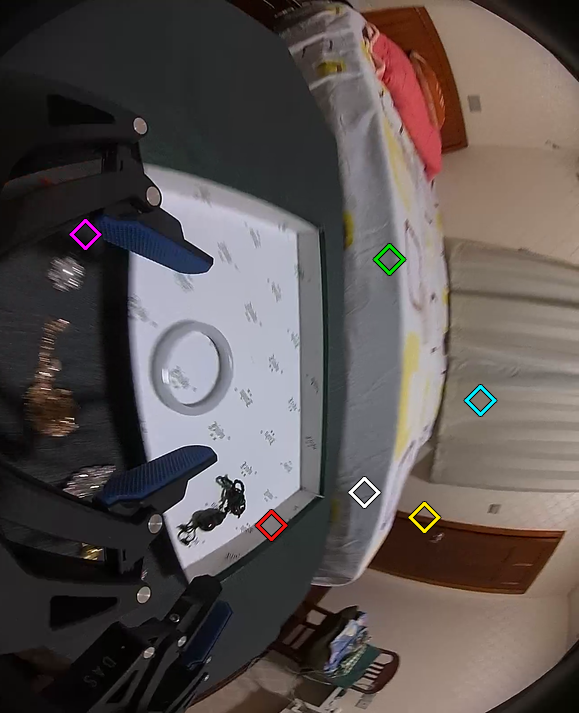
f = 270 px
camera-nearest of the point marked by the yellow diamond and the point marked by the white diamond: point marked by the white diamond
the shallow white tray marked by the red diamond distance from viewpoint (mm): 267
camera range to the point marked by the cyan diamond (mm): 1390
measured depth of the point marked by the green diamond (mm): 446
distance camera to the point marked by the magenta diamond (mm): 124
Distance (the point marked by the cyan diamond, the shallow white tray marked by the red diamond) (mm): 1711
